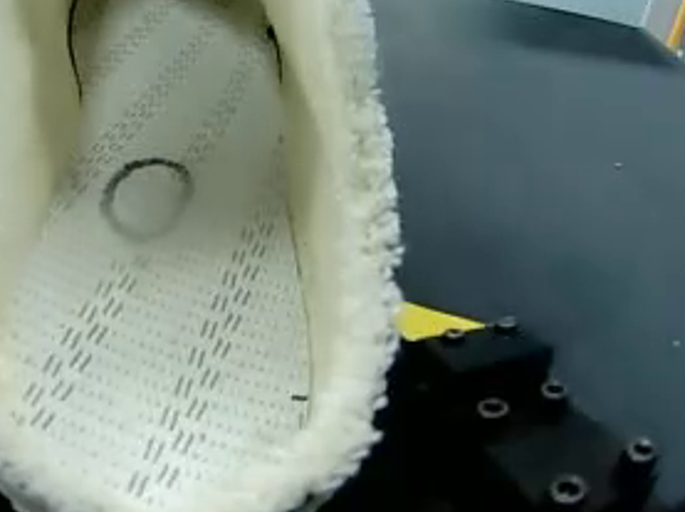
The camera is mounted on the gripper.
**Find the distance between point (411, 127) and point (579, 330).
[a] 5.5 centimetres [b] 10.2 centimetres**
[b]

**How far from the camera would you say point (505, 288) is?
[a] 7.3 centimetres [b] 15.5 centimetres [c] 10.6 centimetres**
[b]

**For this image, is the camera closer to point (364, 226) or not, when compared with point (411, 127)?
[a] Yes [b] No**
[a]

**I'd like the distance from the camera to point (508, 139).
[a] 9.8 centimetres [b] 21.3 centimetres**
[b]

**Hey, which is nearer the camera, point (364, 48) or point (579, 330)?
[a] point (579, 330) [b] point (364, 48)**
[b]

